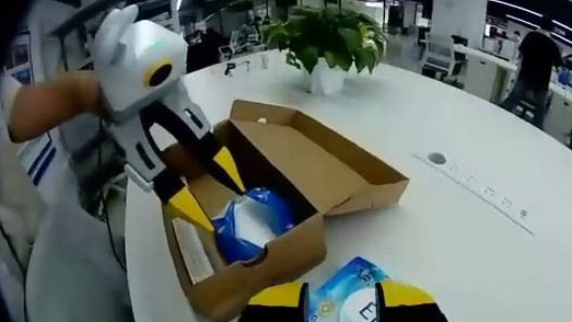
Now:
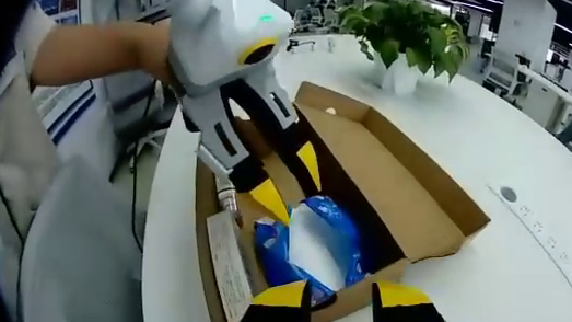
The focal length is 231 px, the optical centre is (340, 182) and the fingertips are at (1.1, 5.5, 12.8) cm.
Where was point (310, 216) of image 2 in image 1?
[251, 204]
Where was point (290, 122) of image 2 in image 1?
[204, 132]
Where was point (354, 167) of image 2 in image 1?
[280, 159]
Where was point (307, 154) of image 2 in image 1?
[224, 158]
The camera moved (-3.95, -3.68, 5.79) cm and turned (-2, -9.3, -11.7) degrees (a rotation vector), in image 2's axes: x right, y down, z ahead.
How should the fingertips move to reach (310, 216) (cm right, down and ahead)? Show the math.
In image 1: (251, 204)
Lens distortion: small
With the camera's turn undone = (251, 204) rotated by (2, 9.3, 11.7) degrees = (290, 181)
Shift in y = 181 − 216 = -35 px
Pixels from centre = 181 − 182 = -1 px
Depth = (focal length × move down − pixels from centre × move ahead) / shift = (231 × (-3.68) − (-1) × 5.79) / (-35) = (-850.08 − (-5.79)) / (-35) = -844.29 / (-35) = 24.1 cm
Right of the camera ≈ -3.3 cm
Down from the camera ≈ 3.6 cm
From the fingertips = (right, down, depth) − fingertips = (-3.3, 3.6, 24.1) − (1.1, 5.5, 12.8) = (-4.4, -1.9, 11.3) cm
Would the fingertips close on that exact spot? no
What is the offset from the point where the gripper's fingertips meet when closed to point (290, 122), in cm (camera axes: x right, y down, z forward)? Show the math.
In image 1: (204, 132)
Lens distortion: too large to triangulate
Depth ≈ 19.5 cm
Right of the camera ≈ -4.4 cm
Down from the camera ≈ -5.3 cm
From the fingertips = (right, down, depth) − fingertips = (-4.4, -5.3, 19.5) − (1.1, 5.5, 12.8) = (-5.5, -10.8, 6.7) cm
Would the fingertips close on that exact spot? no
